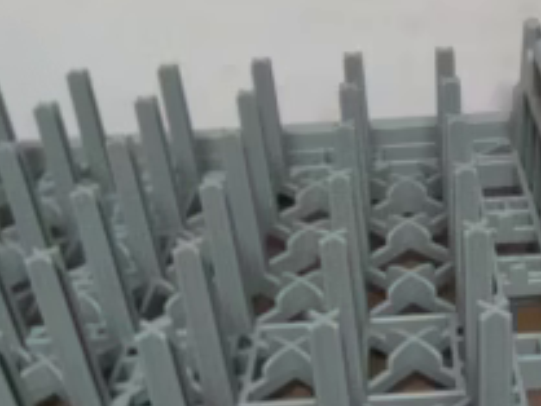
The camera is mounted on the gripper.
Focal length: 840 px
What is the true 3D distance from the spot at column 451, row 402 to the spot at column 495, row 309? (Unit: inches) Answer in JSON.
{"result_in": 3.6}

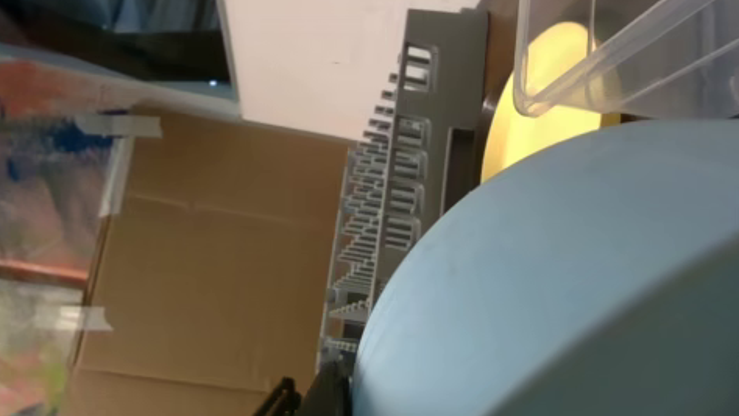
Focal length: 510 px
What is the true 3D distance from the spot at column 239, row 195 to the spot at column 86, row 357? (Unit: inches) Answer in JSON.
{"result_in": 18.6}

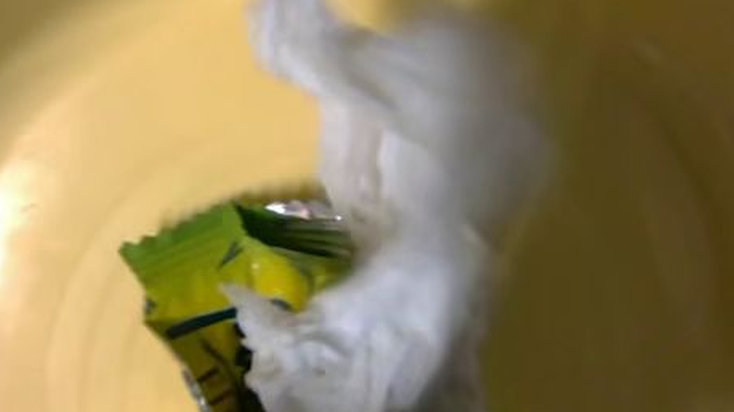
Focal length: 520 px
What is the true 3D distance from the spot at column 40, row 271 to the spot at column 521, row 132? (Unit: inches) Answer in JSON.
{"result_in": 3.5}

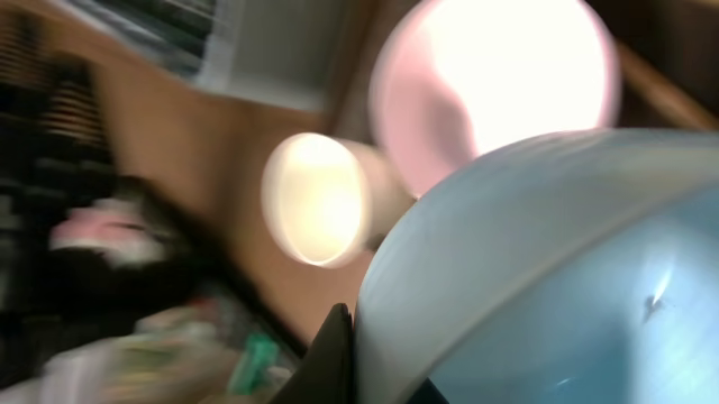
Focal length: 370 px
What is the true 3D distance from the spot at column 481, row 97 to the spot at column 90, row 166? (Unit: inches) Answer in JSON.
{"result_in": 9.6}

